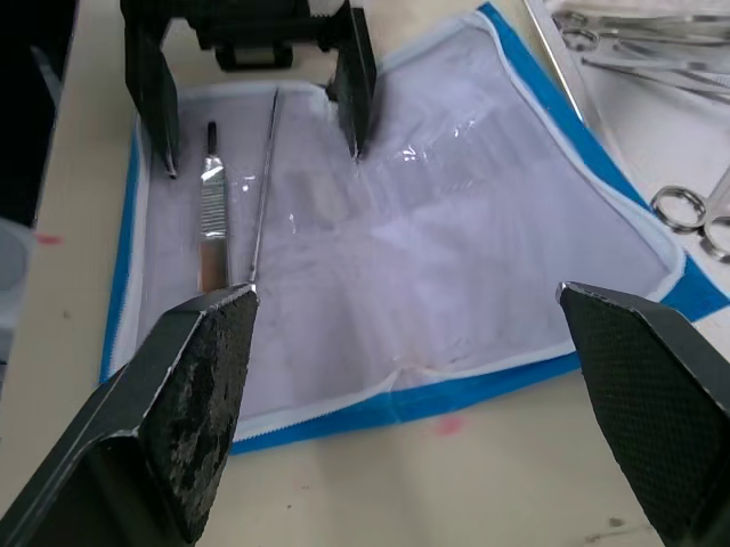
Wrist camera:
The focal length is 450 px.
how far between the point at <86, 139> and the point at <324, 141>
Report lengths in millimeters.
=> ~103 millimeters
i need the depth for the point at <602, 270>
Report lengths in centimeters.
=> ~13.9 centimeters
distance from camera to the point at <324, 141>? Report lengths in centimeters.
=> ~19.3 centimeters
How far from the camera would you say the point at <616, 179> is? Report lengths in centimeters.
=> ~14.7 centimeters
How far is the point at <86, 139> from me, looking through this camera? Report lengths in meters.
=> ~0.191 meters
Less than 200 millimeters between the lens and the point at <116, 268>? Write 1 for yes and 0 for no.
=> 1
